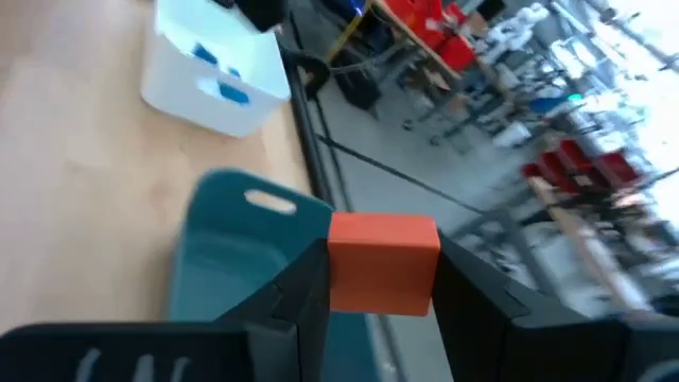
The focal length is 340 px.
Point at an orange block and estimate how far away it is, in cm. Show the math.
Pixel: (383, 245)
Edge pixels: (381, 313), (385, 214)
Size in pixels = √((385 - 381)² + (313 - 214)²) = 99 px
Real size ≈ 2.9 cm
Distance = focal length × real size / size in pixels = 340 × 2.9 / 99 = 10.0 cm
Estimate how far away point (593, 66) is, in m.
4.12
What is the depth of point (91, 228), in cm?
24.4
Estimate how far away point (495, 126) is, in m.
5.06
